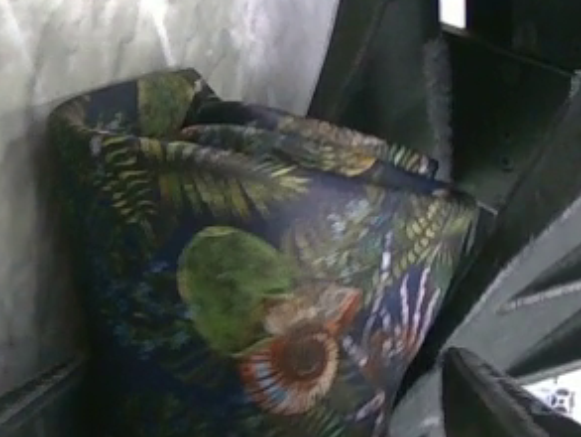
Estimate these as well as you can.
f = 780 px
Between the spot at (516, 114) and the spot at (117, 120), the one that lies farther from the camera is the spot at (516, 114).
The photo places the spot at (161, 104) at a depth of 151 millimeters.
The straight-line distance between the spot at (397, 126) and the spot at (46, 259) is 102 millimeters.
